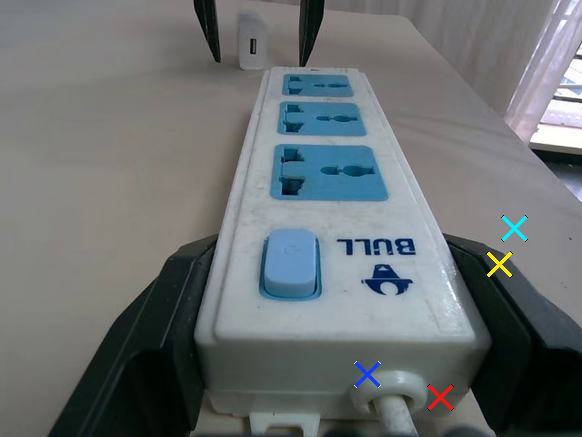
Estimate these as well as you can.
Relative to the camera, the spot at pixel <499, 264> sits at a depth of 7 cm.
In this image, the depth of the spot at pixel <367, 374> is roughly 7 cm.
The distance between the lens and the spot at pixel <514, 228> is 14 cm.
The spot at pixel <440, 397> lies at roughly 8 cm from the camera.
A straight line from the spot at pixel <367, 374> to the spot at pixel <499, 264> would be 3 cm long.
